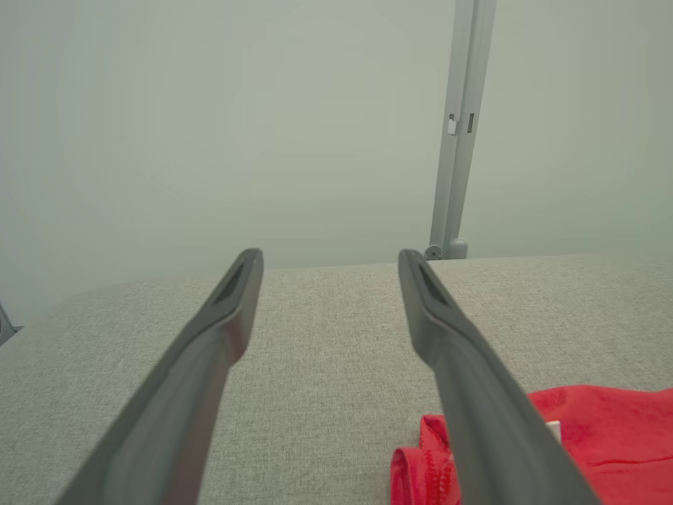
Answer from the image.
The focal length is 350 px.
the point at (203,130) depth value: 59.5 cm.
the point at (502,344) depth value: 28.3 cm.
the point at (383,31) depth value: 54.9 cm.
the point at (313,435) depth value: 21.6 cm.
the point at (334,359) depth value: 27.0 cm.
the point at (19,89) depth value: 53.5 cm.
